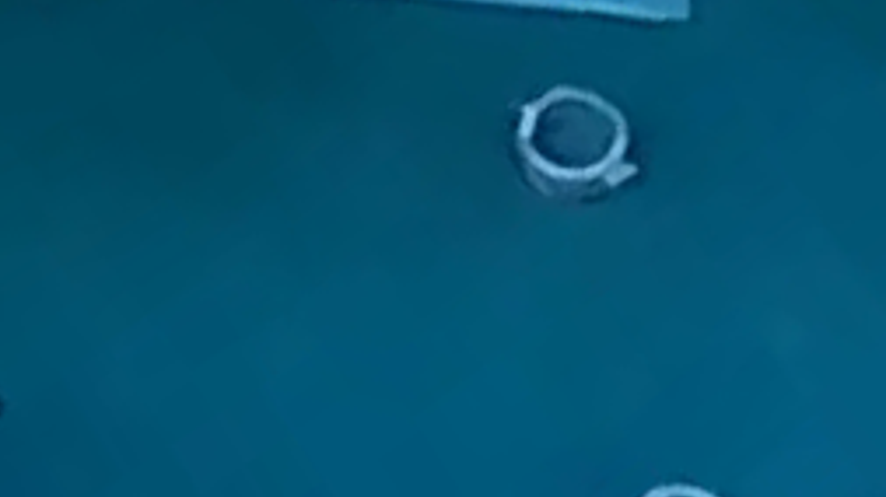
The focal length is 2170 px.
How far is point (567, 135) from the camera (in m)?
0.410
